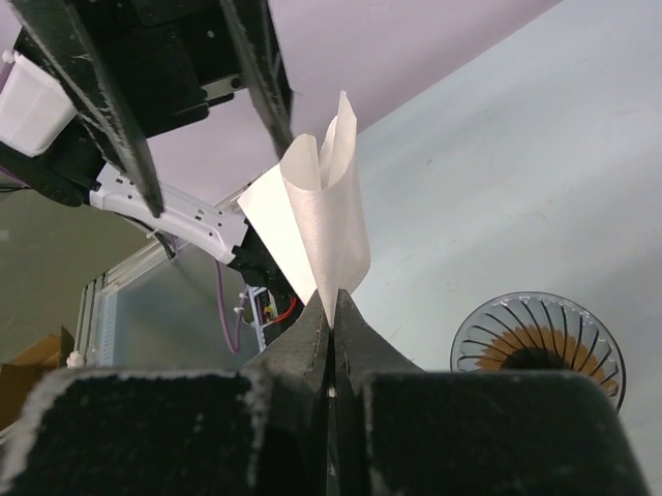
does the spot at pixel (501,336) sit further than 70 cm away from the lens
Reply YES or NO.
NO.
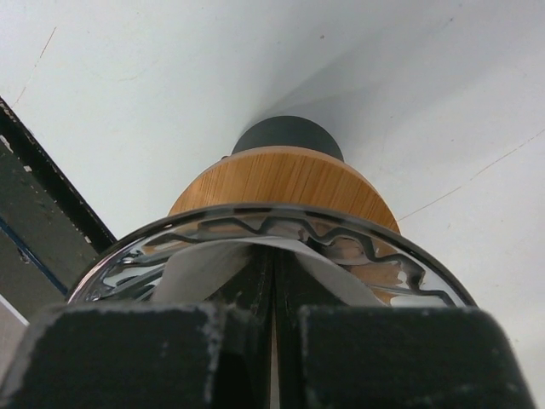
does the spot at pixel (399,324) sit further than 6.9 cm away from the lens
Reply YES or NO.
NO.
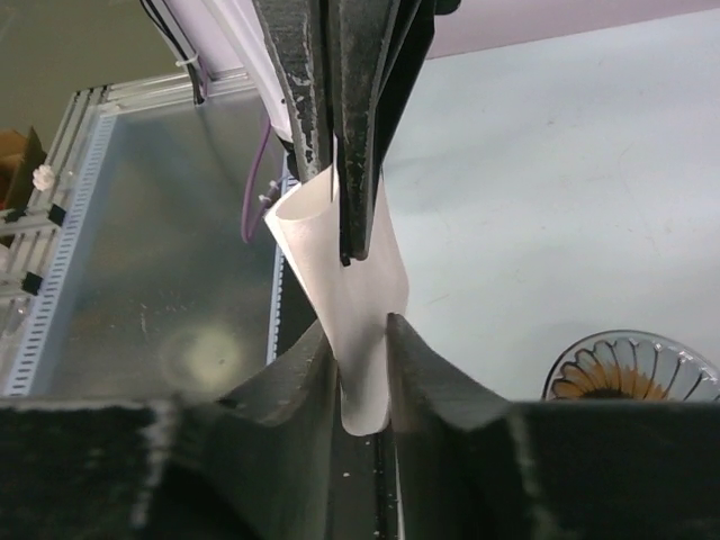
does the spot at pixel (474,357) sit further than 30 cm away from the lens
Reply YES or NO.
YES.
